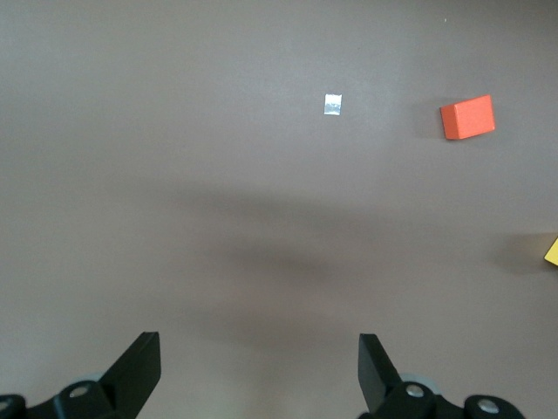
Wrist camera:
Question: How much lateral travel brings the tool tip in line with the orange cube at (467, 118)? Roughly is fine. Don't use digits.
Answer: Eleven inches right

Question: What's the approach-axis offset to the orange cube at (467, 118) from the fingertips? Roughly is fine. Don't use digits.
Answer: Twelve inches

